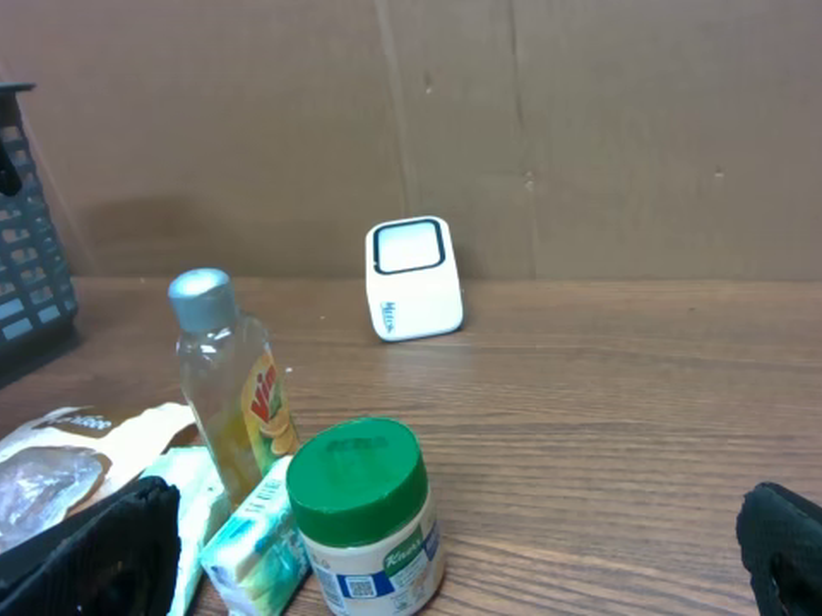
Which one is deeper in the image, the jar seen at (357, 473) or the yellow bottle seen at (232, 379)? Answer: yellow bottle
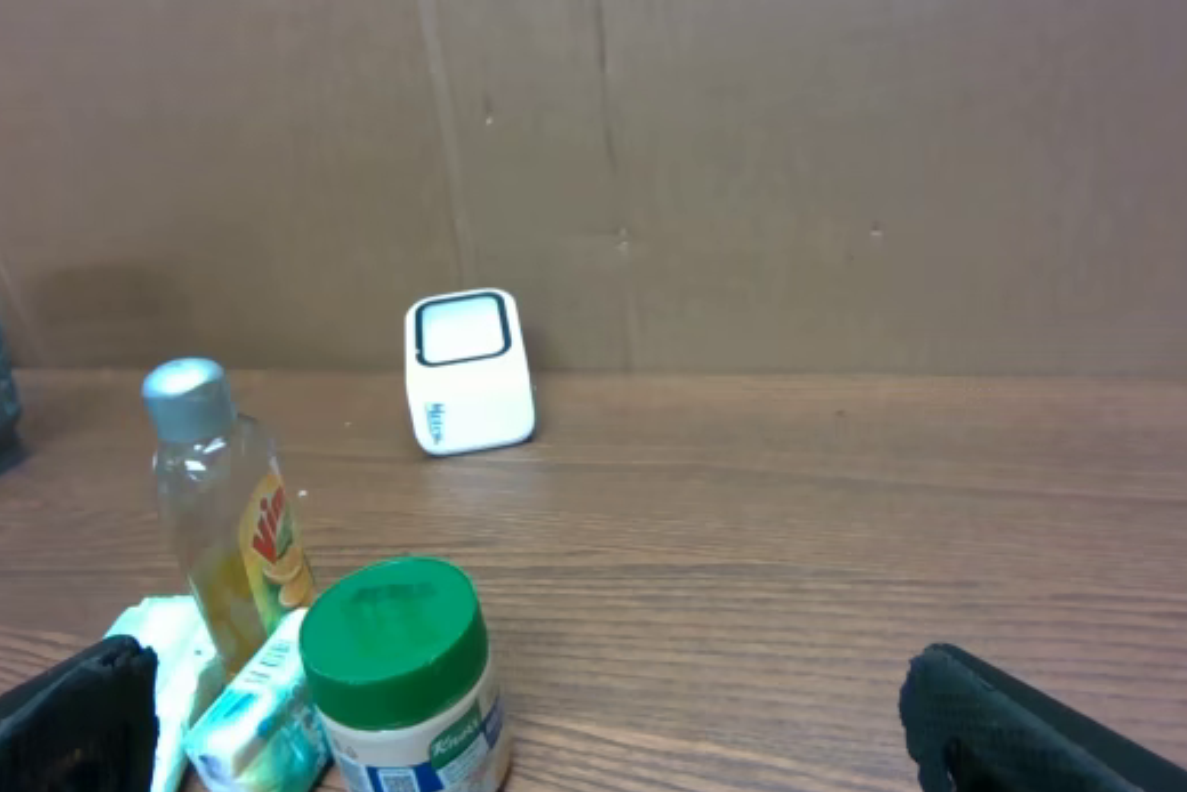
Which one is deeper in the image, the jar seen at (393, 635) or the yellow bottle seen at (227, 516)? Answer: yellow bottle
